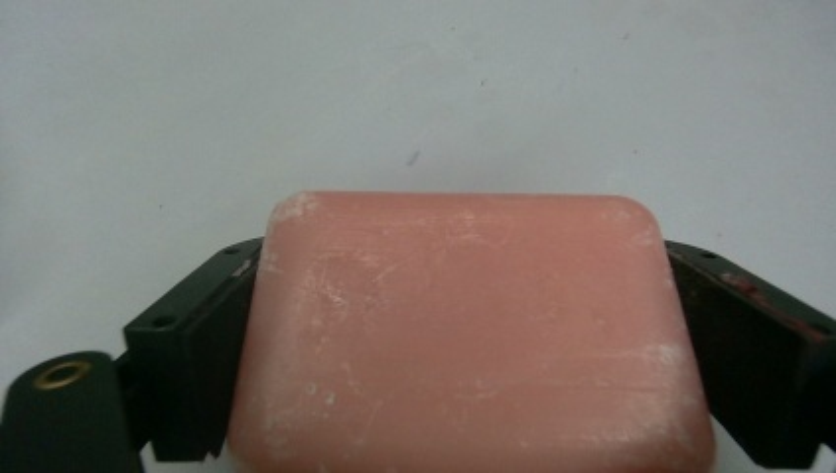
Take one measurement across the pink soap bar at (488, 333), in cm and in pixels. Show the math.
Real size ~ 6.8 cm
Edge pixels: (247, 333), (685, 333)
Size in the image = 685 - 247 = 438 px
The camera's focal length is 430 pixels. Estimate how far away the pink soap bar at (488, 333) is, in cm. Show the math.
Depth = focal length * real size / size in the image = 430 * 6.8 / 438 = 6.7 cm
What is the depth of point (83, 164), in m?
0.119
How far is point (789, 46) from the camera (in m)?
0.143
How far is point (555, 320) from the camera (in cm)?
6.5
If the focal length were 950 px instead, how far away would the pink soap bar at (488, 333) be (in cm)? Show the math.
Depth = focal length * real size / size in the image = 950 * 6.8 / 438 = 14.7 cm
